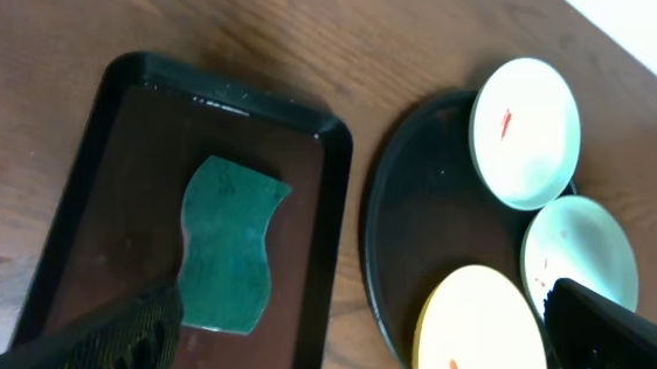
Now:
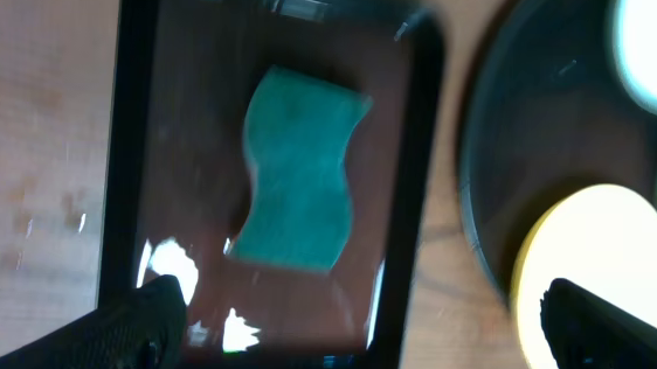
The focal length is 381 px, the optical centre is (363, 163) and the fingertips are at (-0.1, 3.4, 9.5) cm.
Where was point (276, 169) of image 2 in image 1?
[207, 238]
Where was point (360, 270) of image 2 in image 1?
[276, 340]
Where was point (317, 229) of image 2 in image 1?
[240, 294]
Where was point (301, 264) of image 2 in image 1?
[223, 326]
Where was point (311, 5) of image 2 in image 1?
[246, 112]
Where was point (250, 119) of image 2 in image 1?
[188, 196]
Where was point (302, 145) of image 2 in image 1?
[231, 217]
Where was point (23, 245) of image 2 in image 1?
out of view
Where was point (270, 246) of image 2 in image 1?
[196, 308]
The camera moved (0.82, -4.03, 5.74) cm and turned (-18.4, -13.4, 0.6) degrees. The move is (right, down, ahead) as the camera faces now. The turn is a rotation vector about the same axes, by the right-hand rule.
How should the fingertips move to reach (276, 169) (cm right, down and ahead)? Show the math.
In image 1: (207, 238)
Lens distortion: small
Corrected for the turn = (207, 238) rotated by (18.4, 13.4, -0.6) degrees = (305, 114)
Shift in y = 114 - 169 = -55 px
Pixels from centre = 114 - 163 = -49 px
Depth = (focal length * move down - pixels from centre * move ahead) / shift = (381 * (-4.03) - (-49) * 5.74) / (-55) = (-1535.43 - (-281.26)) / (-55) = -1254.17 / (-55) = 22.8 cm
Right of the camera = (x - centre x) * depth / focal length = (276 - 363) * 22.8 / 381 = -5.2 cm
Down from the camera = (y - centre y) * depth / focal length = (169 - 163) * 22.8 / 381 = 0.4 cm
From the fingertips = (right, down, depth) - fingertips = (-5.2, 0.4, 22.8) - (-0.1, 3.4, 9.5) = (-5.1, -3.0, 13.3) cm
Between the fingers? no
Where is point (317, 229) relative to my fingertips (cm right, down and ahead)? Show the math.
In image 1: (240, 294)
Lens distortion: small
Corrected for the turn = (240, 294) rotated by (18.4, 13.4, -0.6) degrees = (338, 164)
Shift in y = 164 - 229 = -65 px
Pixels from centre = 164 - 163 = 1 px
Depth = (focal length * move down - pixels from centre * move ahead) / shift = (381 * (-4.03) - 1 * 5.74) / (-65) = (-1535.43 - 5.74) / (-65) = -1541.17 / (-65) = 23.7 cm
Right of the camera = (x - centre x) * depth / focal length = (317 - 363) * 23.7 / 381 = -2.9 cm
Down from the camera = (y - centre y) * depth / focal length = (229 - 163) * 23.7 / 381 = 4.1 cm
From the fingertips = (right, down, depth) - fingertips = (-2.9, 4.1, 23.7) - (-0.1, 3.4, 9.5) = (-2.8, 0.7, 14.2) cm
Between the fingers? no
